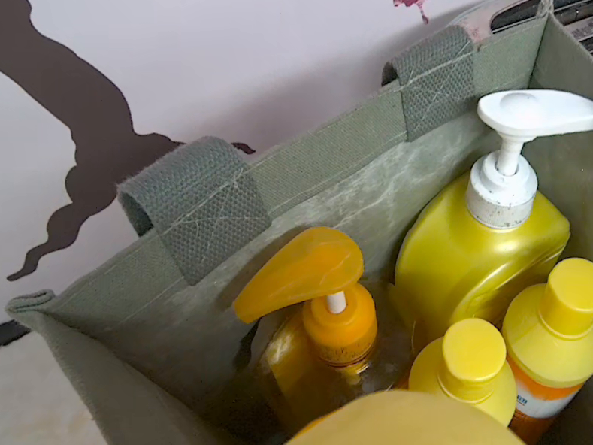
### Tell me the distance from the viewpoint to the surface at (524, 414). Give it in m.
0.271

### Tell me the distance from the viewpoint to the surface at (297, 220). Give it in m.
0.228

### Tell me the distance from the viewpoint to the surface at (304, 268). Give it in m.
0.205

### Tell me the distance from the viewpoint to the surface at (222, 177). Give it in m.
0.197

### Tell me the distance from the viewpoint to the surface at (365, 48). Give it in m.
0.554

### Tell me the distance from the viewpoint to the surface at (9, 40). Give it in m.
0.421

